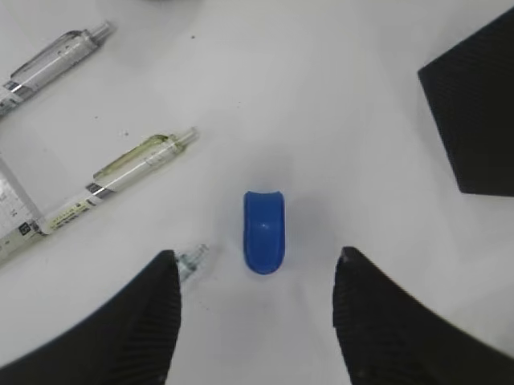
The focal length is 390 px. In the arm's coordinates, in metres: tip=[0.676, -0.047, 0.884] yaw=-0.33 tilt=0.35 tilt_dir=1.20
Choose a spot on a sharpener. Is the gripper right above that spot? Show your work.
Sharpener: at (265, 228)
Going straight down, the gripper lands at: (250, 221)
Offset right in the picture: about 0.007 m
Offset up in the picture: about -0.003 m
Picture right, in the arm's axes = (cos(yaw), sin(yaw)) = (cos(-0.33), sin(-0.33)) = (0.946, -0.324)
Picture up, in the arm's axes = (-sin(yaw), cos(yaw)) = (0.324, 0.946)
Move = offset right * picture right + offset up * picture up = 0.007 * (0.946, -0.324) + (-0.003) * (0.324, 0.946) = (0.006, -0.005) m
Target = tip + move = (0.676, -0.047) + (0.006, -0.005) = (0.682, -0.052) m
Distance to move = sqrt(0.006^2 + (-0.005)^2) = 0.008 m
Lined up (within 0.02 m)? 0.008 < 0.02, so yes
